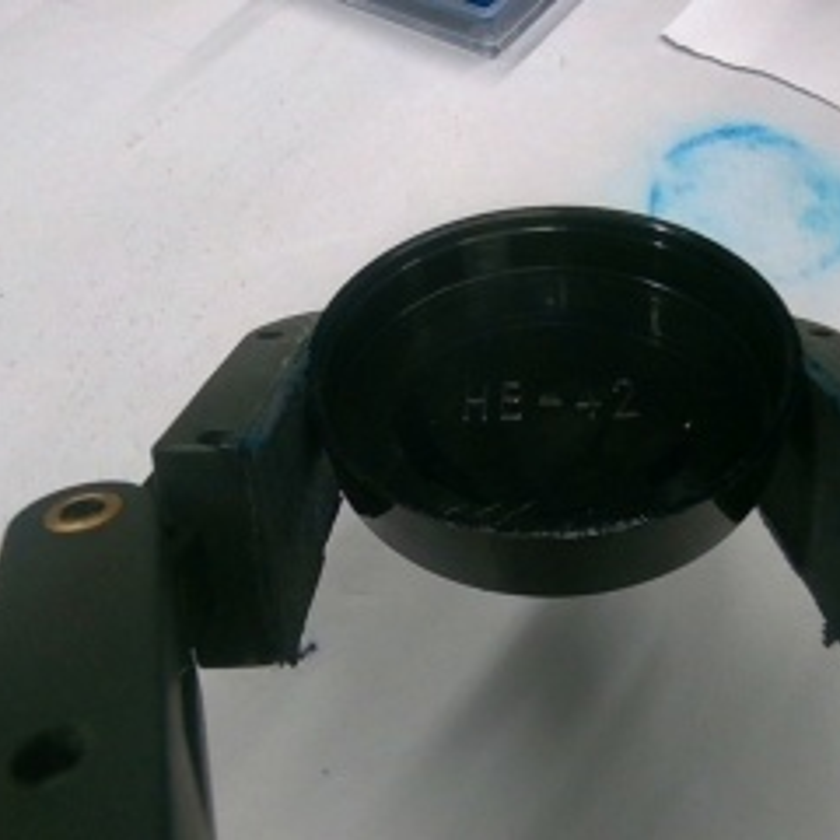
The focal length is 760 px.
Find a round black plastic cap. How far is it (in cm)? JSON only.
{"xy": [554, 351], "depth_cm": 10.6}
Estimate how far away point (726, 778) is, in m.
0.12
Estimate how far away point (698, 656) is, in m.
0.13
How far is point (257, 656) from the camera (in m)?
0.08
